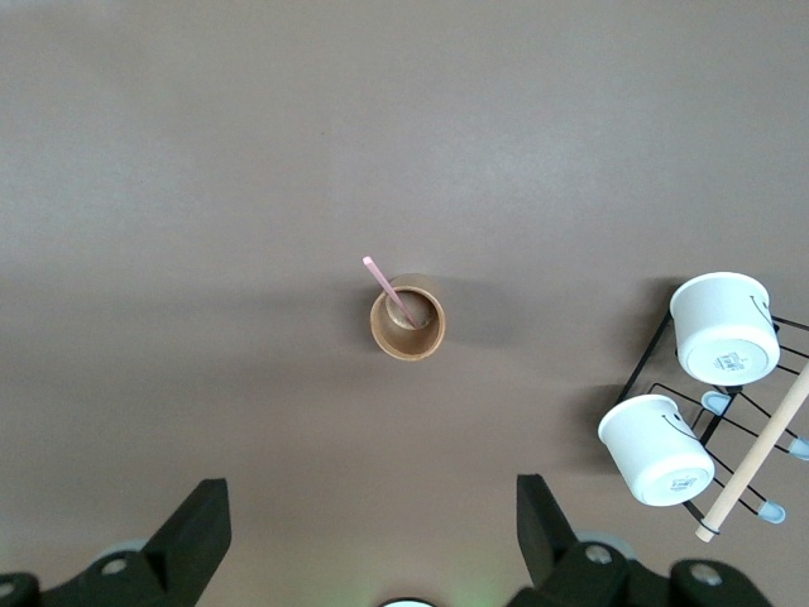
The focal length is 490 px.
Give the lateral move that would center the gripper on the white cup at (664, 464). (Unit: centimeters)
27.3 right

How far the fingers are from the pale pink chopstick at (386, 287), in centimeters?
34.7

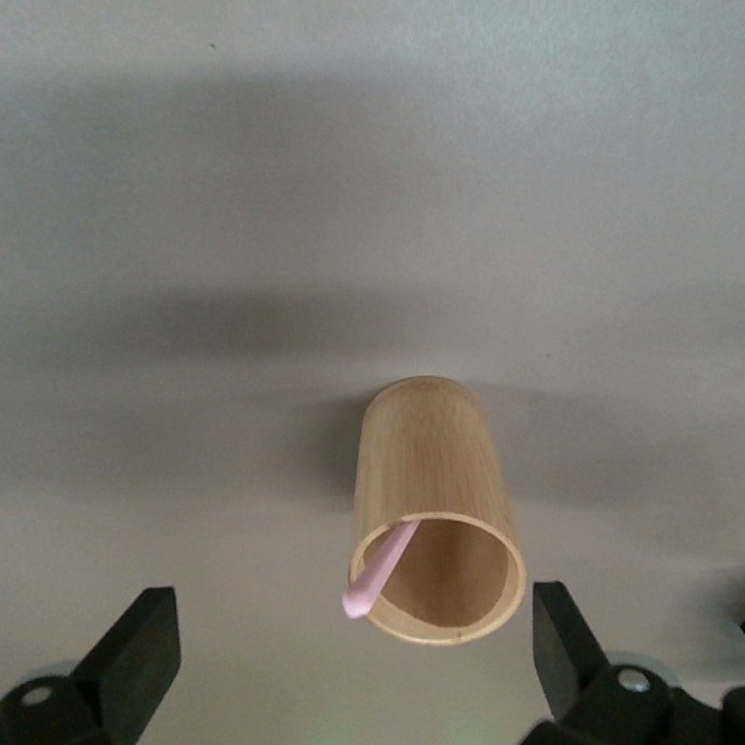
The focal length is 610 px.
Give the lateral move that would center the gripper on the bamboo cup at (427, 468). (Unit: centimeters)
2.6 right

How far the fingers are from the pale pink chopstick at (365, 589), in centimeters?
10.1

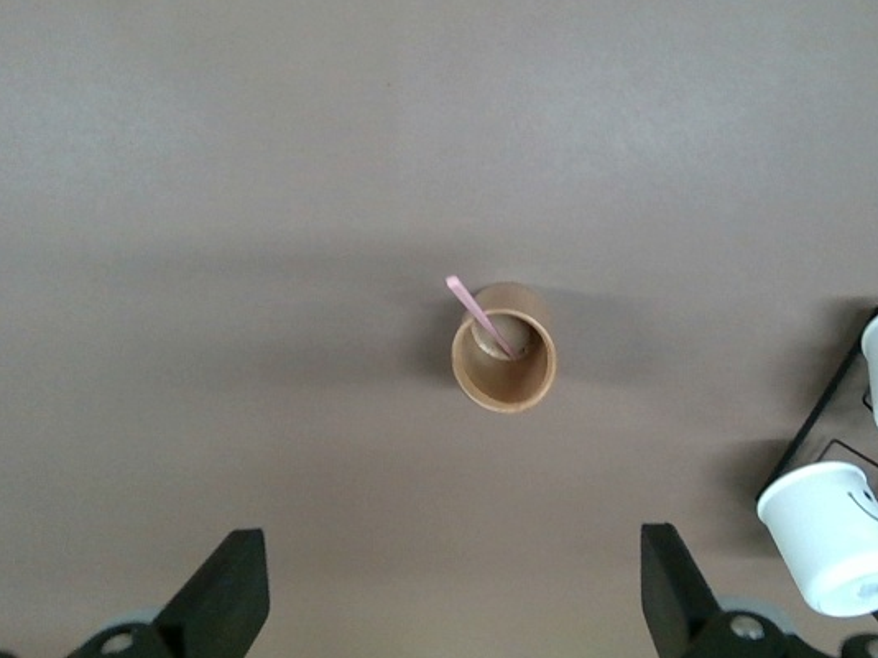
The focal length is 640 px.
Give the lateral move that would center the gripper on the white cup at (850, 563). (Unit: centimeters)
27.2 right

